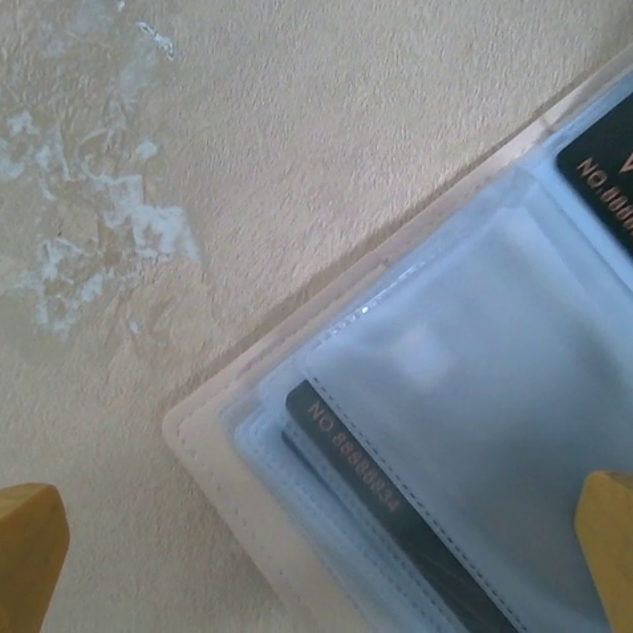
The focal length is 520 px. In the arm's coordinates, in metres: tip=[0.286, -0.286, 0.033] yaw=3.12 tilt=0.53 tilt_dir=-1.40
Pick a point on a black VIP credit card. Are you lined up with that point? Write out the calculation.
Black VIP credit card: pixel (384, 499)
Spot straight below the gripper: (323, 480)
Offset right in the picture ≈ 0.013 m
Offset up in the picture ≈ -0.004 m
Picture right, in the arm's axes = (cos(yaw), sin(yaw)) = (cos(3.12), sin(3.12)) = (-1.000, 0.022)
Picture up, in the arm's axes = (-sin(yaw), cos(yaw)) = (-0.022, -1.000)
Move = offset right × picture right + offset up × picture up = 0.013 × (-1.000, 0.022) + (-0.004) × (-0.022, -1.000) = (-0.013, 0.004) m
Goal = tip + move = (0.286, -0.286) + (-0.013, 0.004) = (0.273, -0.282) m
Length of the move = √((-0.013)² + 0.004²) = 0.014 m
Lined up (within 0.02 m)? 0.014 < 0.02, so yes
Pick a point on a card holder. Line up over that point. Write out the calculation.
Card holder: pixel (495, 380)
Spot straight below the gripper: (323, 480)
Offset right in the picture ≈ 0.035 m
Offset up in the picture ≈ 0.021 m
Picture right, in the arm's axes = (cos(yaw), sin(yaw)) = (cos(3.12), sin(3.12)) = (-1.000, 0.022)
Picture up, in the arm's axes = (-sin(yaw), cos(yaw)) = (-0.022, -1.000)
Move = offset right × picture right + offset up × picture up = 0.035 × (-1.000, 0.022) + 0.021 × (-0.022, -1.000) = (-0.035, -0.020) m
Goal = tip + move = (0.286, -0.286) + (-0.035, -0.020) = (0.251, -0.306) m
Length of the move = √((-0.035)² + (-0.020)²) = 0.040 m
Lined up to begin with (within 0.02 m)? 0.040 ≥ 0.02, so no
